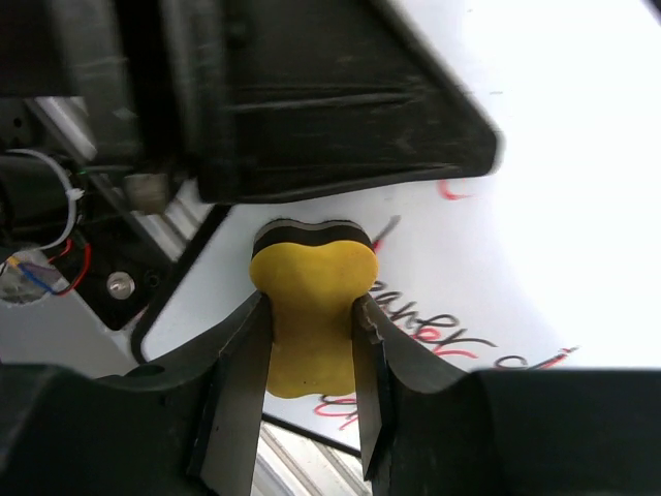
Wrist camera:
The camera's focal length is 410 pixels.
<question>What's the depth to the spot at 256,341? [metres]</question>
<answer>About 0.114 m</answer>
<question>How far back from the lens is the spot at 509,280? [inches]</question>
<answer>About 6.0 in</answer>
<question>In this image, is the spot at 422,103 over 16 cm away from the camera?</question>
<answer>No</answer>
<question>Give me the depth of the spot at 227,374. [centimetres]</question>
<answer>About 8.1 cm</answer>
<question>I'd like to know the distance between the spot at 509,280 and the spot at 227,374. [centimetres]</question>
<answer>About 11.4 cm</answer>
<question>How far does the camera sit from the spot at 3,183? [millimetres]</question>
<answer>About 218 mm</answer>
